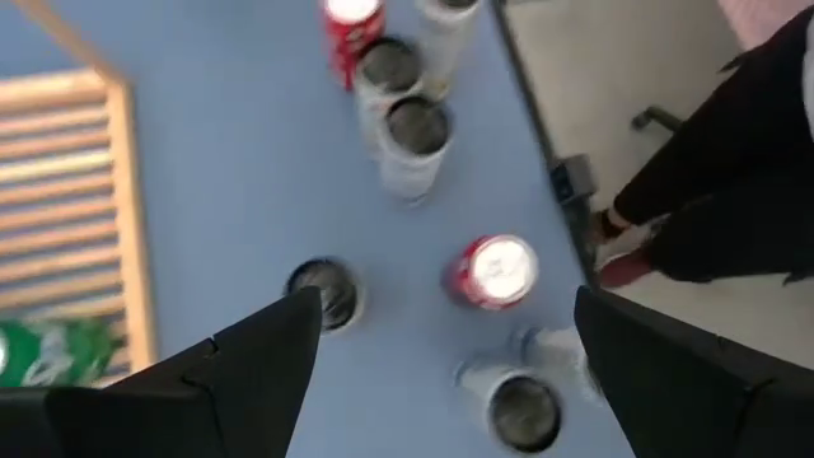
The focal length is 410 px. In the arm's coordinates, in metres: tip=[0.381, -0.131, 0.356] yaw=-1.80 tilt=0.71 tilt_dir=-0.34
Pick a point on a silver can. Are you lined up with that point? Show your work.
Silver can: pixel (388, 68)
Going straight down, the gripper lands at: (391, 366)
Offset right in the picture: about -0.014 m
Offset up in the picture: about 0.223 m
Picture right, in the arm's axes = (cos(yaw), sin(yaw)) = (cos(-1.80), sin(-1.80)) = (-0.227, -0.974)
Picture up, in the arm's axes = (-sin(yaw), cos(yaw)) = (0.974, -0.227)
Move = offset right * picture right + offset up * picture up = -0.014 * (-0.227, -0.974) + 0.223 * (0.974, -0.227) = (0.220, -0.037) m
New position = tip + move = (0.381, -0.131) + (0.220, -0.037) = (0.601, -0.168) m
Length of the move = sqrt(0.220^2 + (-0.037)^2) = 0.223 m
Lined up (within 0.02 m)? 0.223 >= 0.02, so no
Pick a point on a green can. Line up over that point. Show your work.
Green can: pixel (55, 351)
Going straight down, the gripper lands at: (391, 366)
Offset right in the picture: about -0.276 m
Offset up in the picture: about 0.007 m
Picture right, in the arm's axes = (cos(yaw), sin(yaw)) = (cos(-1.80), sin(-1.80)) = (-0.227, -0.974)
Picture up, in the arm's axes = (-sin(yaw), cos(yaw)) = (0.974, -0.227)
Move = offset right * picture right + offset up * picture up = -0.276 * (-0.227, -0.974) + 0.007 * (0.974, -0.227) = (0.069, 0.267) m
New position = tip + move = (0.381, -0.131) + (0.069, 0.267) = (0.450, 0.136) m
Length of the move = sqrt(0.069^2 + 0.267^2) = 0.276 m
Lined up already (within 0.02 m)? 0.276 >= 0.02, so no
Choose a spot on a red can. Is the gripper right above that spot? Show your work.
Red can: pixel (349, 38)
Going straight down, the gripper lands at: (391, 366)
Offset right in the picture: about -0.051 m
Offset up in the picture: about 0.295 m
Picture right, in the arm's axes = (cos(yaw), sin(yaw)) = (cos(-1.80), sin(-1.80)) = (-0.227, -0.974)
Picture up, in the arm's axes = (-sin(yaw), cos(yaw)) = (0.974, -0.227)
Move = offset right * picture right + offset up * picture up = -0.051 * (-0.227, -0.974) + 0.295 * (0.974, -0.227) = (0.299, -0.017) m
New position = tip + move = (0.381, -0.131) + (0.299, -0.017) = (0.680, -0.148) m
Length of the move = sqrt(0.299^2 + (-0.017)^2) = 0.299 m
Lined up (within 0.02 m)? 0.299 >= 0.02, so no
